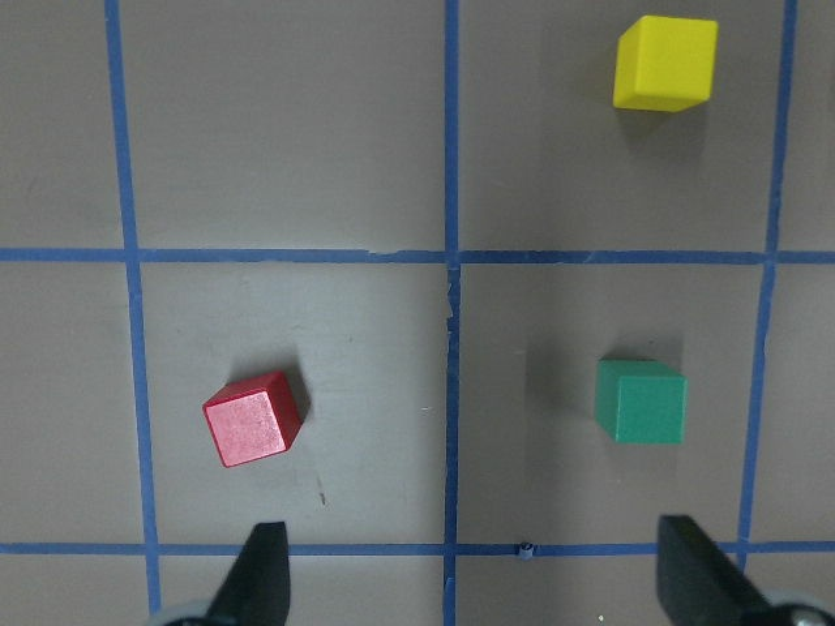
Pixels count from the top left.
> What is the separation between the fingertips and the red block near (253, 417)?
Roughly 11.3 inches
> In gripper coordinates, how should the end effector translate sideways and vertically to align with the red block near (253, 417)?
Left 5.1 inches; down 1.7 inches
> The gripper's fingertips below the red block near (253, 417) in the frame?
Yes
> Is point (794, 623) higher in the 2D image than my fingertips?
No
